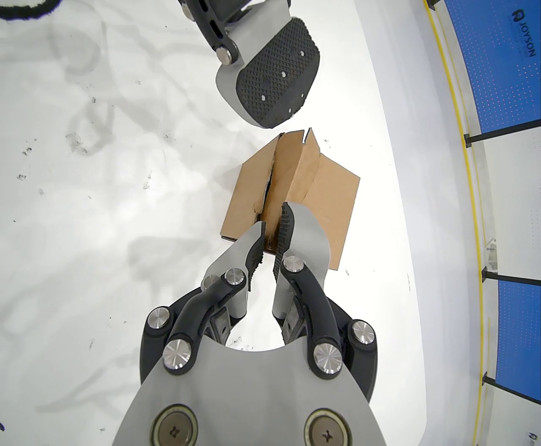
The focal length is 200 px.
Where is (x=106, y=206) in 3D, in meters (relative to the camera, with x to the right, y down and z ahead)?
(-0.131, -0.007, 0.170)

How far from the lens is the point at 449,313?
169.6 cm

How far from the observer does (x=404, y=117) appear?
4.718 feet

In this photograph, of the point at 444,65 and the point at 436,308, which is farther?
the point at 444,65

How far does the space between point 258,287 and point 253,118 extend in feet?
0.57

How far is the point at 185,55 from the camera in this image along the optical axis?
0.656 ft

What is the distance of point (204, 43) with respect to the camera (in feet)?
0.68

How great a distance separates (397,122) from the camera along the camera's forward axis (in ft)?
4.58

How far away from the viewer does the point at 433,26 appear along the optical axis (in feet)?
5.58

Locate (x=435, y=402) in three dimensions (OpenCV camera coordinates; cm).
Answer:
(154.1, 166.0, 159.5)

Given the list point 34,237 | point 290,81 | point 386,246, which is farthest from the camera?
point 386,246

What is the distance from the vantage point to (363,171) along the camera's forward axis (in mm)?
295

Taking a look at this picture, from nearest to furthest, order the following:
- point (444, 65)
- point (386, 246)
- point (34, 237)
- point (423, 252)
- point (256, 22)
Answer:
point (256, 22)
point (34, 237)
point (386, 246)
point (423, 252)
point (444, 65)

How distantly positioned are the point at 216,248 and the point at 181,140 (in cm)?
11.1

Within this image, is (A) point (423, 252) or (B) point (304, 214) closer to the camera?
(B) point (304, 214)

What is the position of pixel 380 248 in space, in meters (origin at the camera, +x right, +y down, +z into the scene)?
(0.180, 0.051, 0.306)

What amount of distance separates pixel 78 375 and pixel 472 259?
9.679 ft

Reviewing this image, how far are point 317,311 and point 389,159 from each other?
33.7 centimetres

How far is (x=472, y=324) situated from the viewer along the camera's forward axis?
6.287 ft

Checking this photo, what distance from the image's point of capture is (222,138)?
0.21 metres

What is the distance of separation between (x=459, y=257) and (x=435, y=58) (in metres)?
1.85

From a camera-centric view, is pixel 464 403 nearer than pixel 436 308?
No

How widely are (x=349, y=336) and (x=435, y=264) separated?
6.918 feet
